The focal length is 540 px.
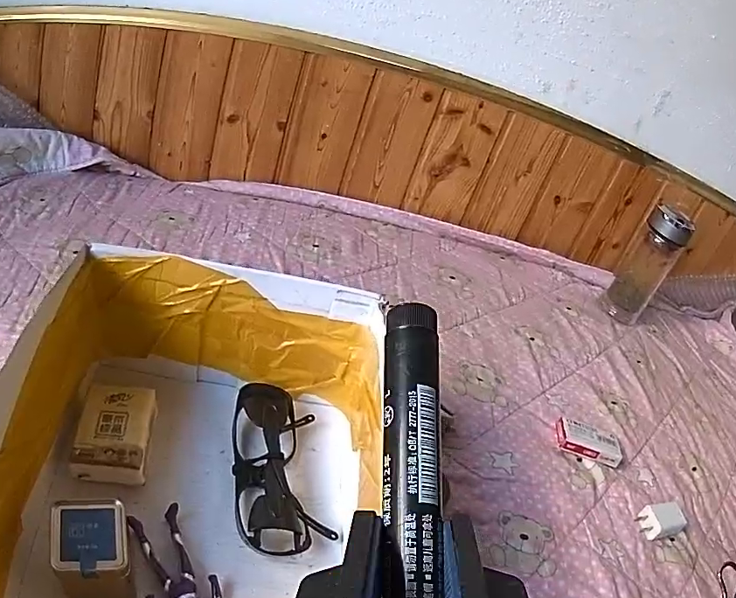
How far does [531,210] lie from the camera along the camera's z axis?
2.521 ft

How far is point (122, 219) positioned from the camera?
0.599 m

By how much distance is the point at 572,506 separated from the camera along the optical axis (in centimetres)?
42.7

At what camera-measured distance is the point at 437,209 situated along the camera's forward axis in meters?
0.766

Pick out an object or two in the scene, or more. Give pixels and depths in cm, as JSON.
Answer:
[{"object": "tissue pack", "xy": [114, 422], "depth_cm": 34.8}, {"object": "small tin", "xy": [89, 553], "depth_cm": 24.5}, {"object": "pink quilt", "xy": [673, 409], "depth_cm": 60.1}, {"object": "box", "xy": [17, 409], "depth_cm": 26.7}, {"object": "black marker", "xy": [411, 497], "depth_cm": 10.9}]

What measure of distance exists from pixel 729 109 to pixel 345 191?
1.984 feet

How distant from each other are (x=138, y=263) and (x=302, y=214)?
1.210 ft

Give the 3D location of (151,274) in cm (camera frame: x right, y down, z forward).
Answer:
(-15.6, -2.2, 36.9)

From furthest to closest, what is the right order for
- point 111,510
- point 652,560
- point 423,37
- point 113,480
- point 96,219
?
1. point 423,37
2. point 96,219
3. point 652,560
4. point 113,480
5. point 111,510

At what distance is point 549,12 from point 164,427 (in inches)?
25.46

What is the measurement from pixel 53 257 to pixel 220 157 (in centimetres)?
27.5

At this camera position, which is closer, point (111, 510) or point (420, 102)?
point (111, 510)

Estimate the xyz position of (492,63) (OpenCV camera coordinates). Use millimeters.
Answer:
(155, -315, 647)

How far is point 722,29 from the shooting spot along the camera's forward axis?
587 mm

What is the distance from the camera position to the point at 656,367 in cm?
67.3

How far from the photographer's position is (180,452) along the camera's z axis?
0.372 metres

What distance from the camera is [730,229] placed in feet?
2.550

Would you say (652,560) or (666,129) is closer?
(652,560)
